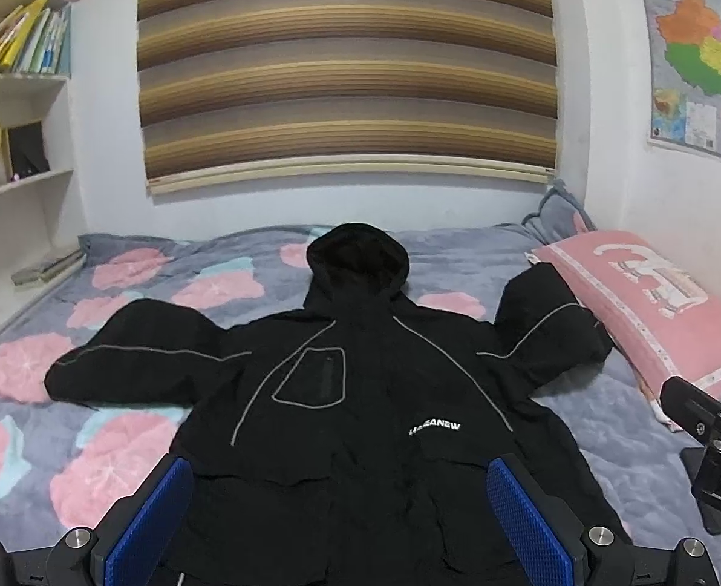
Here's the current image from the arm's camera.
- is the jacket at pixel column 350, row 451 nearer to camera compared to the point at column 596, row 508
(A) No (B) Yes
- A
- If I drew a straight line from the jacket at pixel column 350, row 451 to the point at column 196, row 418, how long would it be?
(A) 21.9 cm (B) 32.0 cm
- A
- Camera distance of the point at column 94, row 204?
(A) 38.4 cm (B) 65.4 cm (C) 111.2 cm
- C
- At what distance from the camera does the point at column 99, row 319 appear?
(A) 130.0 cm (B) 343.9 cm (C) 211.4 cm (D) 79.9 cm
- D
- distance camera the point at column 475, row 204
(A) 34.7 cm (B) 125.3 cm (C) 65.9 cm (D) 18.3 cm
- B
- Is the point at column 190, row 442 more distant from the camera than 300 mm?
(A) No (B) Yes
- B
